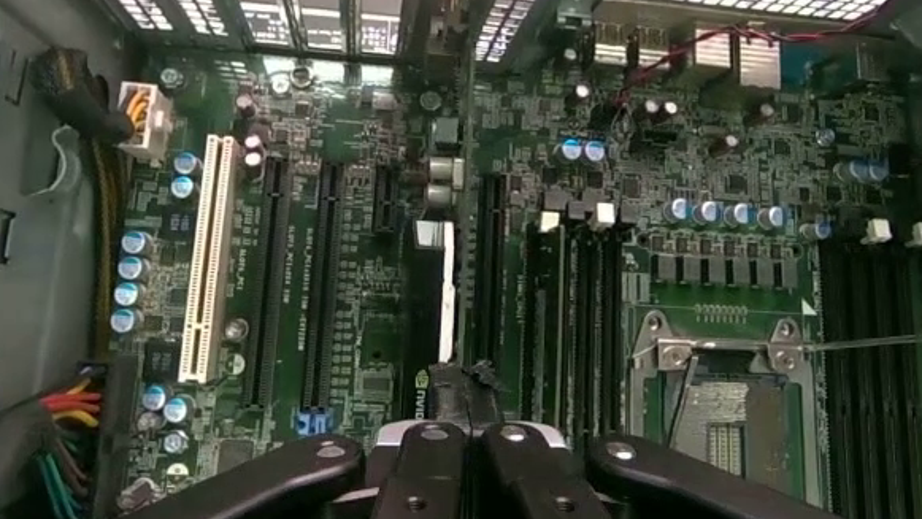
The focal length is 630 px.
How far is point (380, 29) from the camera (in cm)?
22.4
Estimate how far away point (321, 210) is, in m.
0.237
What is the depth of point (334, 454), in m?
0.098
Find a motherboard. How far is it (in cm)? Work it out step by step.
Position in the image: (345, 229)
Endpoints: (119, 278), (822, 276)
Size in pixels = sqrt((822 - 119)^2 + (278 - 276)^2) = 703 px
True size ≈ 27.3 cm
Depth = focal length * true size / size in pixels = 630 * 27.3 / 703 = 24.5 cm
